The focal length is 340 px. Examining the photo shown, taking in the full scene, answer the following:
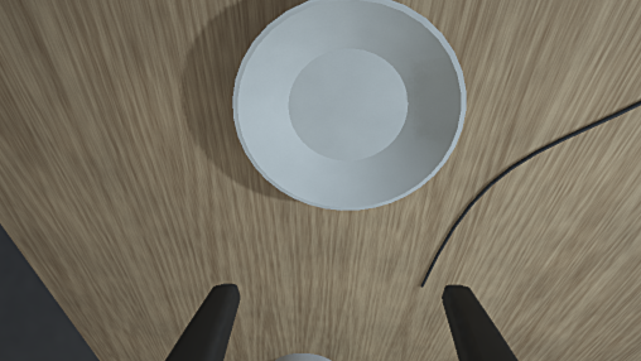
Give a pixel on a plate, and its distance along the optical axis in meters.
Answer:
(350, 101), 0.226 meters

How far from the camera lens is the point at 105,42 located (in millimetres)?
217

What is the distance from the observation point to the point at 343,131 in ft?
0.787

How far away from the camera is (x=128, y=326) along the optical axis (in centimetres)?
41.2

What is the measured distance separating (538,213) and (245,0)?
0.274 meters

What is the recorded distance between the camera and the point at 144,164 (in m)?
0.271

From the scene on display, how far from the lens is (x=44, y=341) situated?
6.943 feet

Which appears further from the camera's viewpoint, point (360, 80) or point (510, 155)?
point (510, 155)

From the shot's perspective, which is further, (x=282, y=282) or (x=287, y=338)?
(x=287, y=338)

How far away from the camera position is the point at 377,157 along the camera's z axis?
0.249 m

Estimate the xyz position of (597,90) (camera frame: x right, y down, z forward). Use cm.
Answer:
(18.1, -5.9, 21.6)

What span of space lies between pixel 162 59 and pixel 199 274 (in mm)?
215

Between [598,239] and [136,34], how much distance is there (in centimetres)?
39.5

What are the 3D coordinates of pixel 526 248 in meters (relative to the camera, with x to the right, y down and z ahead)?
(0.189, 0.062, 0.303)

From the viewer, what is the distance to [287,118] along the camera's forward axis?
235mm

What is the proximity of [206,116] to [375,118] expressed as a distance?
119 millimetres

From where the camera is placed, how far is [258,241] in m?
0.315
